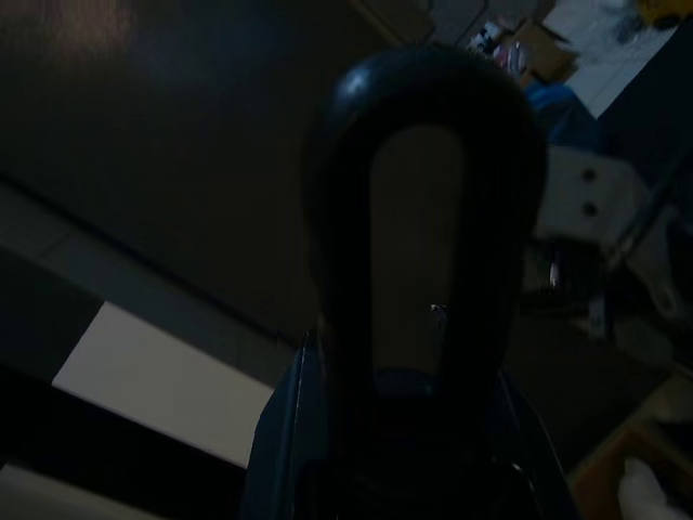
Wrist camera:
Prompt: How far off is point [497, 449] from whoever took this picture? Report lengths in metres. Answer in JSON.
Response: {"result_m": 0.070}

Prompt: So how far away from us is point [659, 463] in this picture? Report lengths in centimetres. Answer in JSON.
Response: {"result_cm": 82.3}

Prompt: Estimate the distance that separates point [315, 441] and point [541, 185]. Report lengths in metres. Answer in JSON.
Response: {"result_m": 0.052}

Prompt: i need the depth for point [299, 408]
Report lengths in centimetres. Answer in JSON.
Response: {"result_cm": 7.2}

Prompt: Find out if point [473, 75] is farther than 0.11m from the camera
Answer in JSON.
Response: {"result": false}

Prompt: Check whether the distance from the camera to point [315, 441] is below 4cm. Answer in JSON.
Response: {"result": false}

